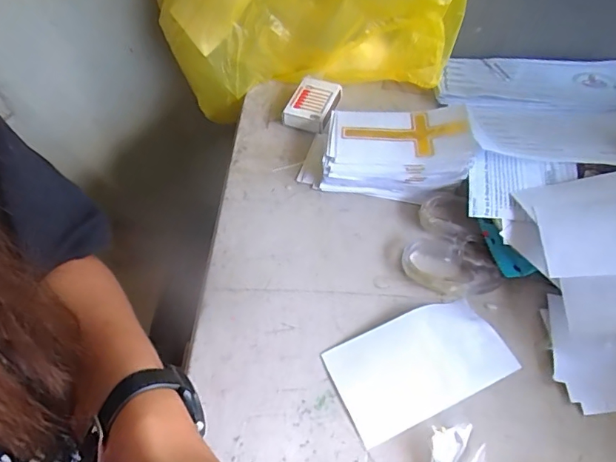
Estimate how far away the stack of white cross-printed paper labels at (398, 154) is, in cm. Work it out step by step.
Endpoints: (305, 159), (476, 153)
Physical span ~ 13.8 cm
Span in pixels = sqrt((476 - 305)**2 + (159 - 153)**2) = 171 px
Focal length ~ 480 px
Depth = focal length * physical span / span in pixels = 480 * 13.8 / 171 = 38.7 cm
